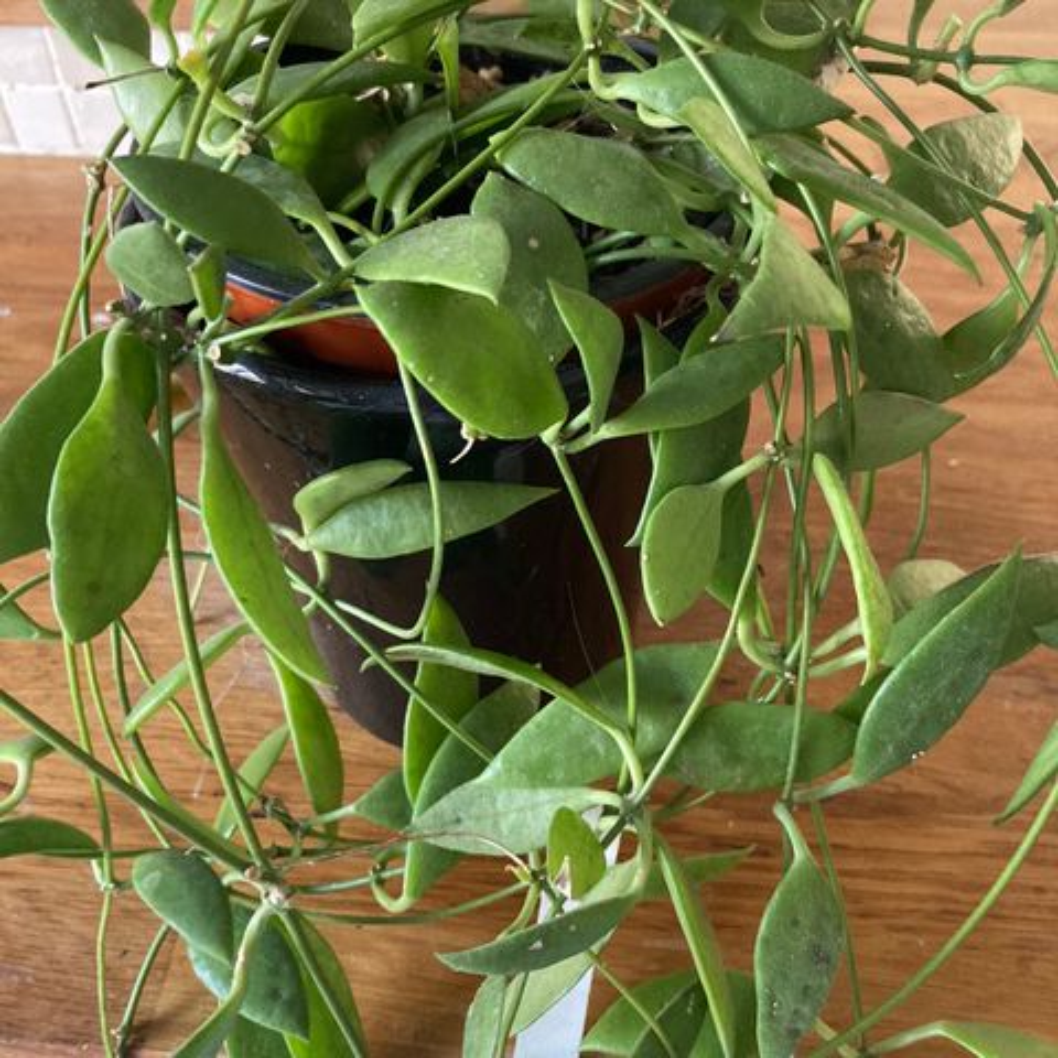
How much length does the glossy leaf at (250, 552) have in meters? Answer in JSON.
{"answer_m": 0.064}
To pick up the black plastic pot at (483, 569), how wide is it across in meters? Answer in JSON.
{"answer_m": 0.121}
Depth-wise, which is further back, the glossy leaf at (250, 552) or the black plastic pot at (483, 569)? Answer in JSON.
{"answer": "black plastic pot"}
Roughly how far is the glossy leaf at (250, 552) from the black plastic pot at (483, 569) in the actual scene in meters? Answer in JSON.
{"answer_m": 0.148}
